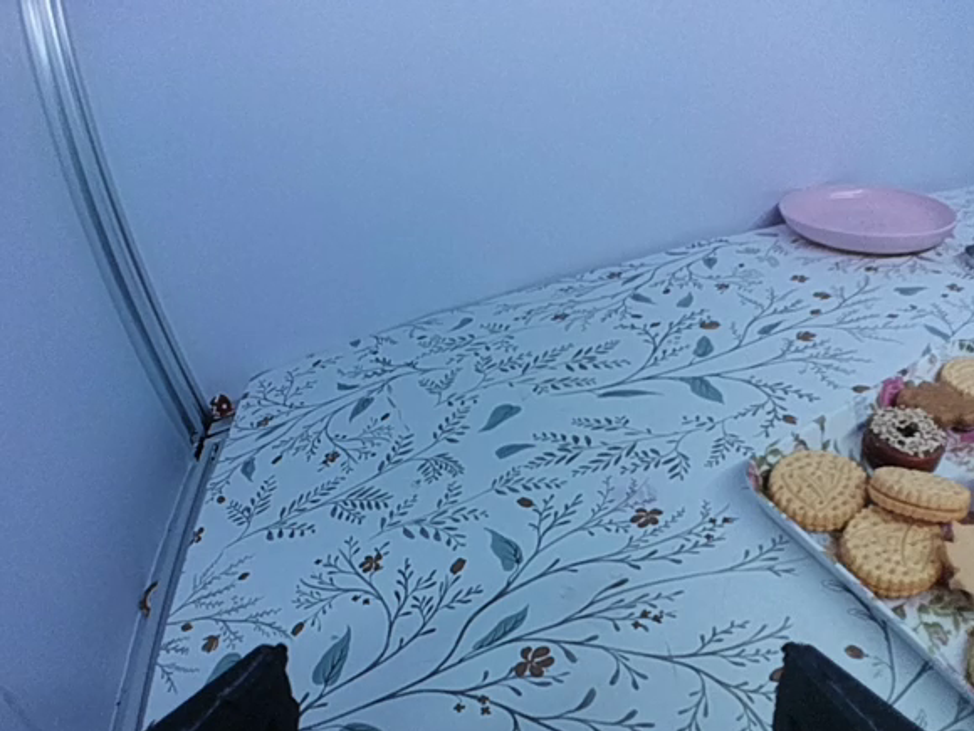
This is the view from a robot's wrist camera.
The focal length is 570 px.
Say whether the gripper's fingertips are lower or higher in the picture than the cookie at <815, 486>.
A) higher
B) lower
B
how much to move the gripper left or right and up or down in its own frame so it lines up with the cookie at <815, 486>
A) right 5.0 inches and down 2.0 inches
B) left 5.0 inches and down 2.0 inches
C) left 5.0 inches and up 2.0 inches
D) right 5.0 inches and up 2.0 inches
A
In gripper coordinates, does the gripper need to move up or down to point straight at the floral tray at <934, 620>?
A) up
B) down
B
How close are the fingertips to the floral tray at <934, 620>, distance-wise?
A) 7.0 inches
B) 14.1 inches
A
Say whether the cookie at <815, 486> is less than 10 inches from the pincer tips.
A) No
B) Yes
B
